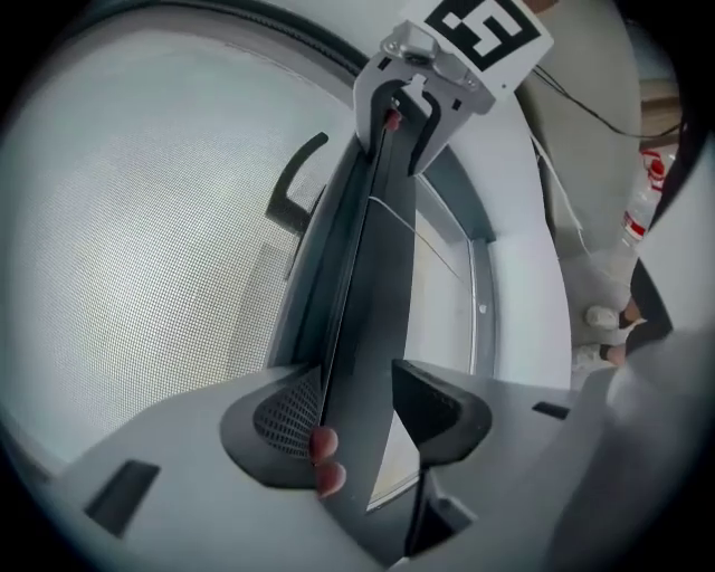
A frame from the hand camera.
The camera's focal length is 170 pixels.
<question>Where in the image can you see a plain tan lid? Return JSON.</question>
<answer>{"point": null}</answer>
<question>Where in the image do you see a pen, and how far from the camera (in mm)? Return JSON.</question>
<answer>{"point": null, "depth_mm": null}</answer>
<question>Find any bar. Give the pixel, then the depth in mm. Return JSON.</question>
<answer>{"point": [373, 280], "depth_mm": 148}</answer>
